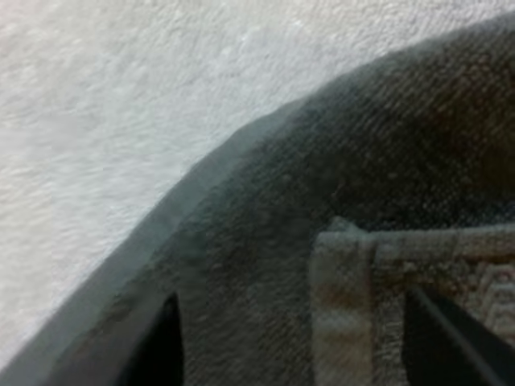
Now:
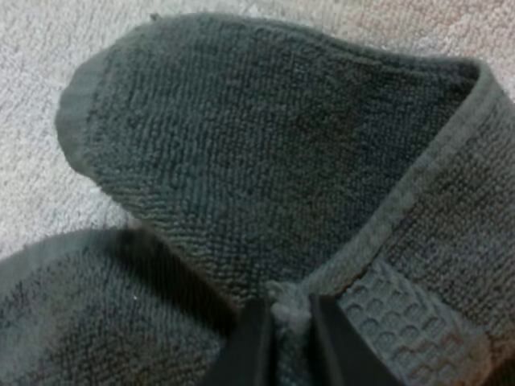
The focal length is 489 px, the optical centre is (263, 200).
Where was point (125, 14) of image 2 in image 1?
[247, 99]
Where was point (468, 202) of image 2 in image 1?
out of view
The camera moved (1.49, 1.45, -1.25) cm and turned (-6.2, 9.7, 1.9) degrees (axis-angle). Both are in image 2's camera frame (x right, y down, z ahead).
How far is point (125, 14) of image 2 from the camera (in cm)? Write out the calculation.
Same point in image 1: (247, 99)
Lens distortion: small
Without the rotation = (247, 99) rotated by (6.2, -9.7, -1.9) degrees = (157, 41)
Disparity in x = 157 - 125 = 32 px
Pixels from centre = 157 - 263 = -106 px
Depth = (focal length * move right - pixels from centre * move ahead) / disparity = (489 * 1.49 - (-106) * (-1.25)) / 32 = (728.61 - 132.5) / 32 = 596.11 / 32 = 18.6 cm
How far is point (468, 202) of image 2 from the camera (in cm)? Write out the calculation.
Same point in image 1: out of view, so can't triangulate
Estimated depth: about 11.6 cm
